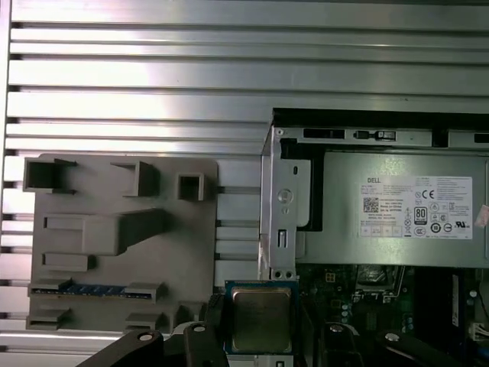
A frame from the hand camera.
- the small square silver-topped cpu depth estimate: 14.6 centimeters
- width of the small square silver-topped cpu: 2.8 centimeters
